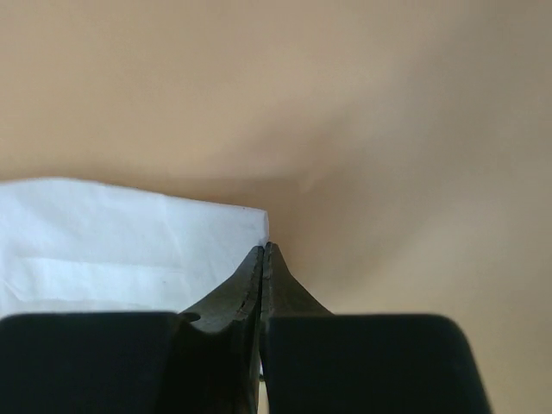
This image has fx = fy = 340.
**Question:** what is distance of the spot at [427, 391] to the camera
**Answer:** 2.9 centimeters.

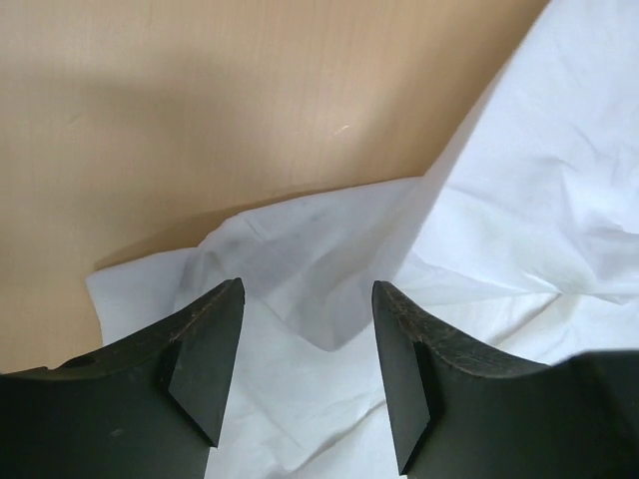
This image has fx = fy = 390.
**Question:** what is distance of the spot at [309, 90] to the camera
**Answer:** 16.8 centimeters.

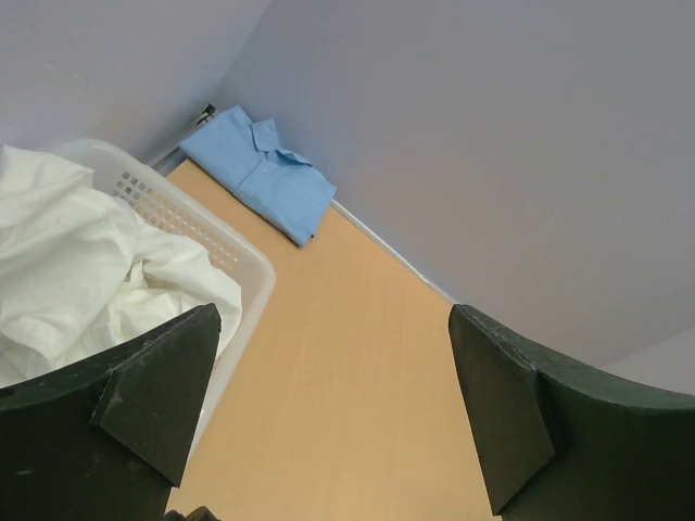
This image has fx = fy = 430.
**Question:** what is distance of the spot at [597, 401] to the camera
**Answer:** 6.4 centimeters.

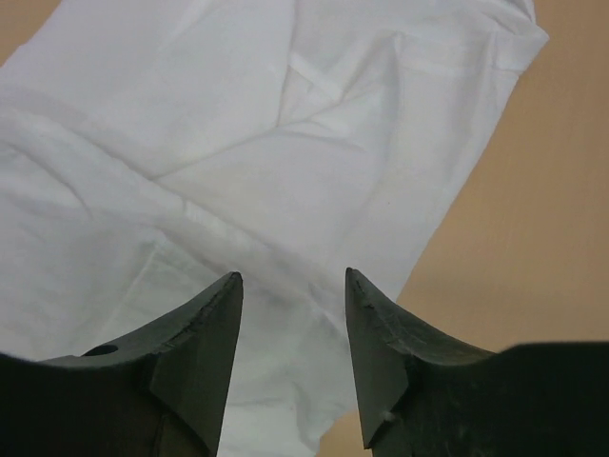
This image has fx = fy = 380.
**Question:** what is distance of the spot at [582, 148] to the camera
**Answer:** 27.1 centimeters.

